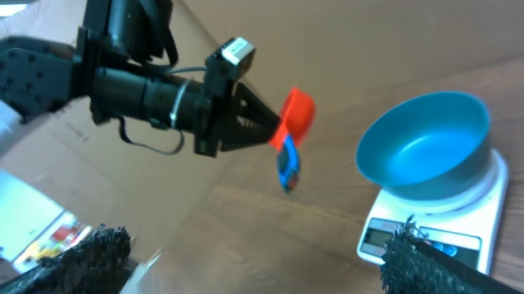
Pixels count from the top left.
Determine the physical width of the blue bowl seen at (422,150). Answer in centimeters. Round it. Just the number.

16

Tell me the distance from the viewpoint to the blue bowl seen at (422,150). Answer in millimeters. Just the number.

406

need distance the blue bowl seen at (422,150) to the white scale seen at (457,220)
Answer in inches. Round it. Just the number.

5

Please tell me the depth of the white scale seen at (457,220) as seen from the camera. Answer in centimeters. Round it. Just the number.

32

